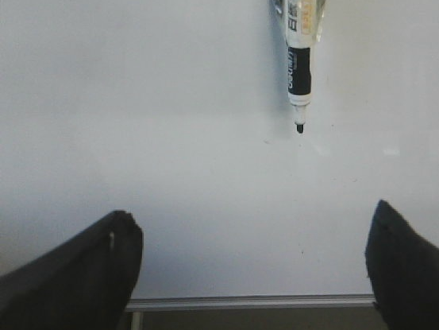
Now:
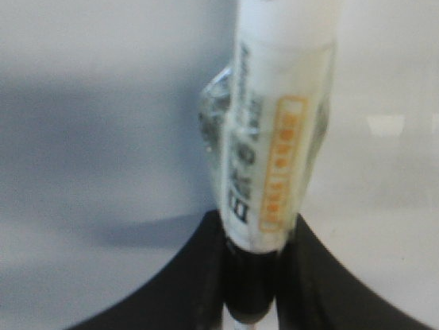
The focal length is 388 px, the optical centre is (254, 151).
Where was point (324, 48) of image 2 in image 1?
out of view
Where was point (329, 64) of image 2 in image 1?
out of view
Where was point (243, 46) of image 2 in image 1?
out of view
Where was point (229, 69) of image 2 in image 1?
out of view
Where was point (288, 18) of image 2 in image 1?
out of view
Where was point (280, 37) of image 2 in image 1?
out of view
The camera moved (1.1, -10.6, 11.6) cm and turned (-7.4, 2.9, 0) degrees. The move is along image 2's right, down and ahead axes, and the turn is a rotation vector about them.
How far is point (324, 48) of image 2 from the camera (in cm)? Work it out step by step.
Same point in image 1: out of view, so can't triangulate
Depth by eye ≈ 8.5 cm
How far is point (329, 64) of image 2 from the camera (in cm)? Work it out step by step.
Same point in image 1: out of view, so can't triangulate
Depth by eye ≈ 8.9 cm
